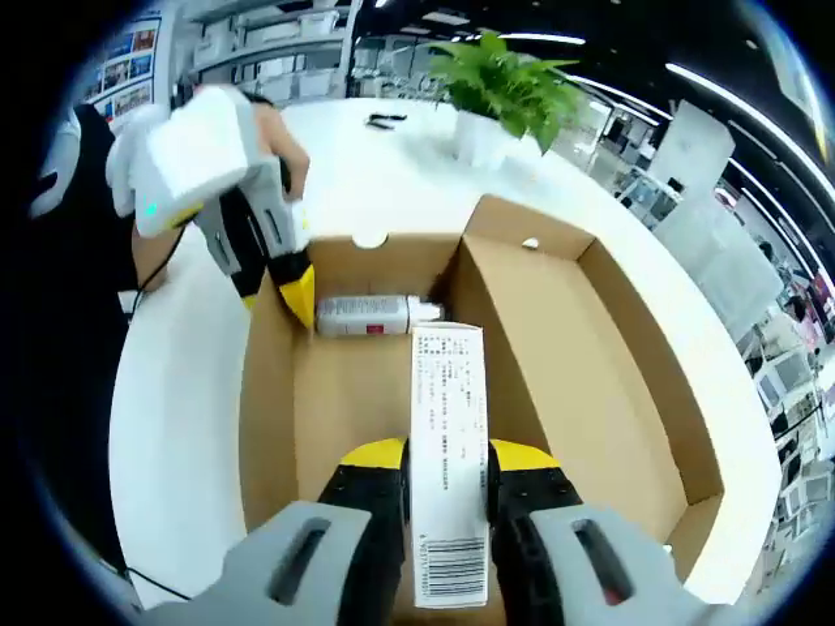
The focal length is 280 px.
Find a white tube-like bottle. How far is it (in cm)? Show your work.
Position in the image: (355, 313)
Edge pixels: (379, 296), (380, 333)
Span in pixels = √((380 − 379)² + (333 − 296)²) = 37 px
Actual span ≈ 3.3 cm
Distance = focal length × actual span ÷ span in pixels = 280 × 3.3 ÷ 37 = 25.0 cm
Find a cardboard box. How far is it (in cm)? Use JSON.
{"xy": [587, 384], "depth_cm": 16.3}
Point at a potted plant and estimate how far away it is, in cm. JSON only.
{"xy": [519, 91], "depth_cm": 38.7}
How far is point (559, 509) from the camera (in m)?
0.057
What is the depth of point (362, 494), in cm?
6.7
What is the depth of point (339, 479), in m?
0.073
